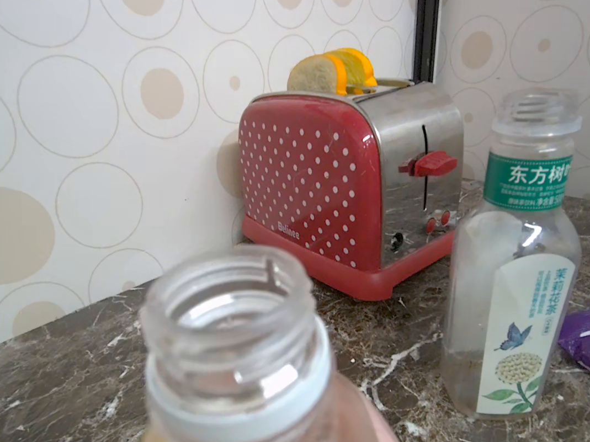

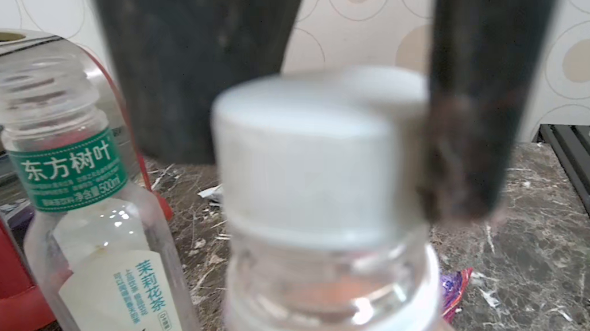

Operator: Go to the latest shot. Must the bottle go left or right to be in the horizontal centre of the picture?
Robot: right
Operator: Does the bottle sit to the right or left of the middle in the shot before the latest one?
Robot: right
